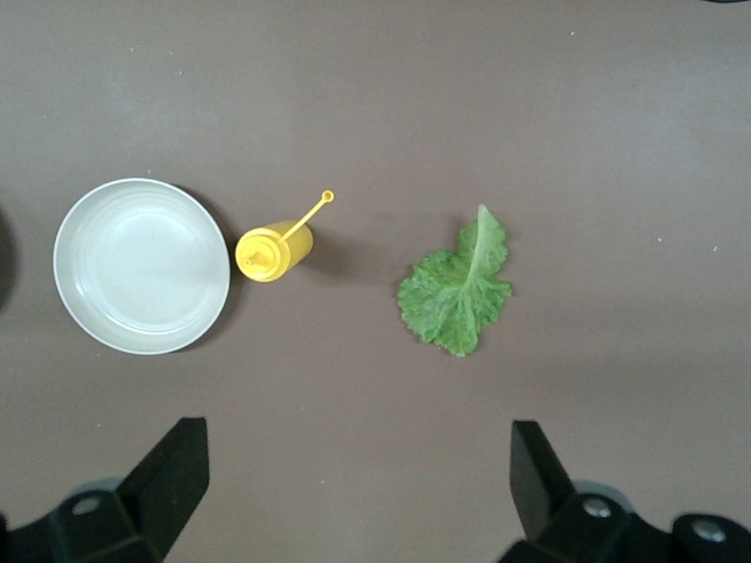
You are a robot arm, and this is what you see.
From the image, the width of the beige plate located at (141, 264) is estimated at 19.4 cm.
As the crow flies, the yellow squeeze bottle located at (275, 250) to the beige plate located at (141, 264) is 24.3 cm.
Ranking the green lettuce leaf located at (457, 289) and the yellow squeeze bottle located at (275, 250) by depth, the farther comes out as the green lettuce leaf.
